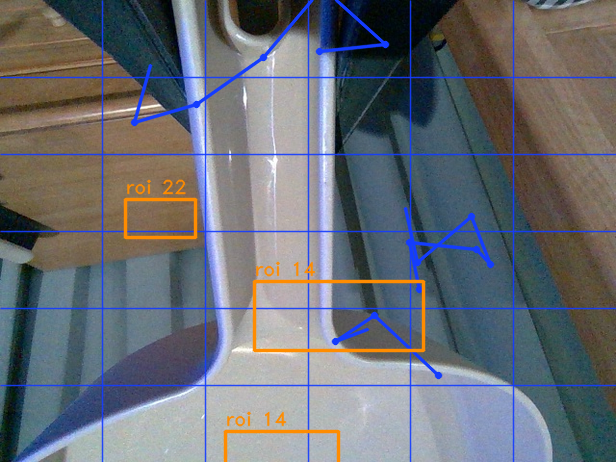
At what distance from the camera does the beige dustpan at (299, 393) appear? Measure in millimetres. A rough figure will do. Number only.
180
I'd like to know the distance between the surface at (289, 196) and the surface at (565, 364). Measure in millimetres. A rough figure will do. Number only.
736
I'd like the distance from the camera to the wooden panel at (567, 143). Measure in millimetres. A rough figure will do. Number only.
317
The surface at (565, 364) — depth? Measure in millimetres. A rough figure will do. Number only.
638
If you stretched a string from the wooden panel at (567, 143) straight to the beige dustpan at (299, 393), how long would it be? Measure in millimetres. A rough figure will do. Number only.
298
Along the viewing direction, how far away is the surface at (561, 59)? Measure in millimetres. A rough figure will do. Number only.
360
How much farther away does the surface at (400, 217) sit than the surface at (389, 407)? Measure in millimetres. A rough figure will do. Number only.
571
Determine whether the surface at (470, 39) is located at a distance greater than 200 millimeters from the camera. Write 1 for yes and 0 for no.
1
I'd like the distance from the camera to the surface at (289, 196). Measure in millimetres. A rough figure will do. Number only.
96
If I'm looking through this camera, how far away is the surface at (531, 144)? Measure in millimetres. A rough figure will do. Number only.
333
